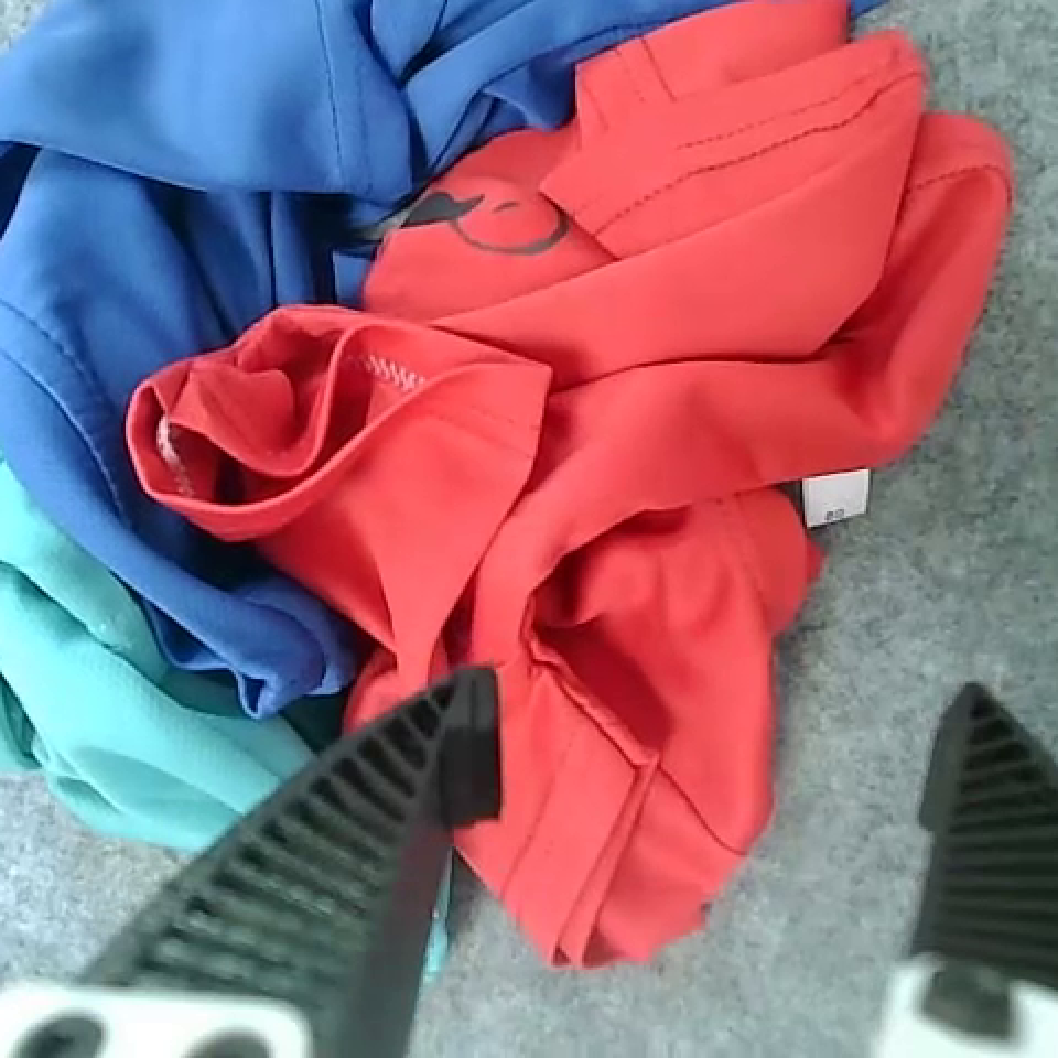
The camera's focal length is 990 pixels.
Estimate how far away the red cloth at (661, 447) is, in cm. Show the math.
True size ≈ 18.3 cm
Endpoints: (348, 717), (1004, 154)
Size in pixels = √((1004 − 348)² + (717 − 154)²) = 864 px
Depth = focal length × true size / size in pixels = 990 × 18.3 / 864 = 21.0 cm
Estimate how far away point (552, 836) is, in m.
0.228
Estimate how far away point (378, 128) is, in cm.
22.4
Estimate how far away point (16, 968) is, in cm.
27.1
